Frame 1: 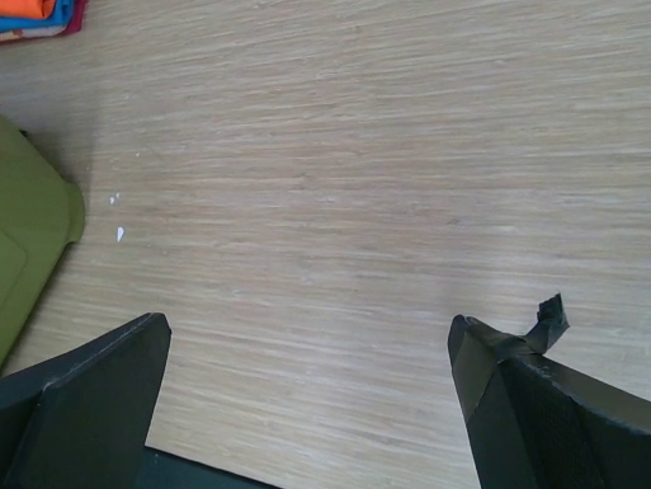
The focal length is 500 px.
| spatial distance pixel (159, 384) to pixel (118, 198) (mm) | 470 |
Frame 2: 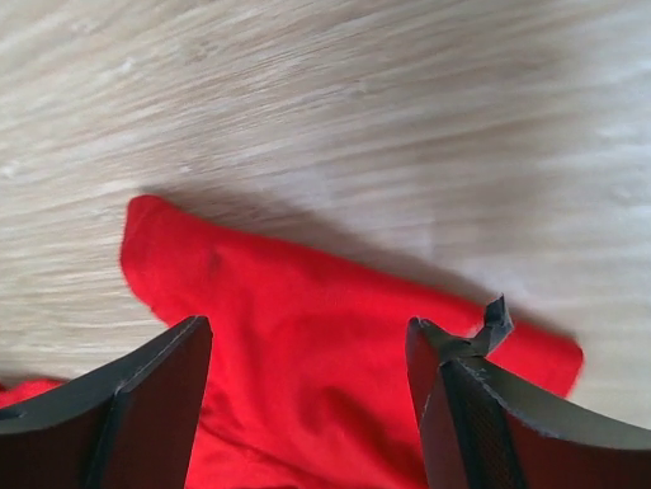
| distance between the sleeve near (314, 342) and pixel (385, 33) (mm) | 115 |
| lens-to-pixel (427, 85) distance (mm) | 146 |
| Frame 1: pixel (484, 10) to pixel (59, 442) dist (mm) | 418 |
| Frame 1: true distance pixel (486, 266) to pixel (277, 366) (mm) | 204 |
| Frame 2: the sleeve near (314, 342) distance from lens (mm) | 197 |
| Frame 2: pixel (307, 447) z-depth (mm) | 224 |
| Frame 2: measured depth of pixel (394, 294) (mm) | 172 |
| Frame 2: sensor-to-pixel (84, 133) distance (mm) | 202 |
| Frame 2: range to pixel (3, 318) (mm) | 294 |
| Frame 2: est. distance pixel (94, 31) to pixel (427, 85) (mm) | 121 |
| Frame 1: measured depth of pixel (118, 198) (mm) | 558 |
